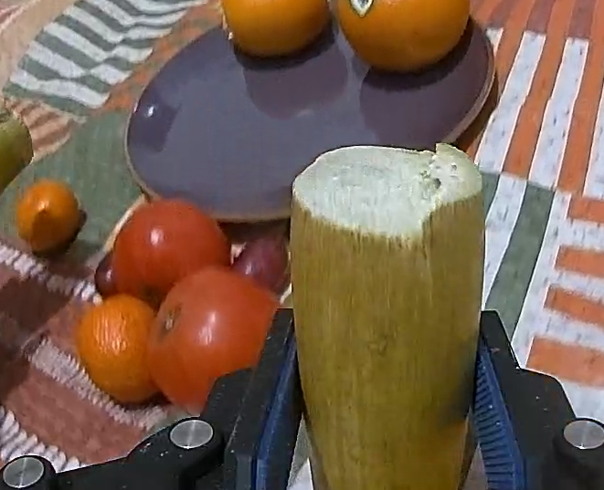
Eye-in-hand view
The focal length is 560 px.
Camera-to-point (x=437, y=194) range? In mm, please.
Approx. 85 mm

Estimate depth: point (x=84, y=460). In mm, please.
Approx. 180 mm

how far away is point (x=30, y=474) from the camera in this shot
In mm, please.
Approx. 71 mm

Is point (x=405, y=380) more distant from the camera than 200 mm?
No

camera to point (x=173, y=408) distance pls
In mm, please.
Approx. 193 mm

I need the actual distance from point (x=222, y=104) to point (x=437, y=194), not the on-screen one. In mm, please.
Approx. 240 mm

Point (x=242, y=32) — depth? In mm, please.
Approx. 304 mm

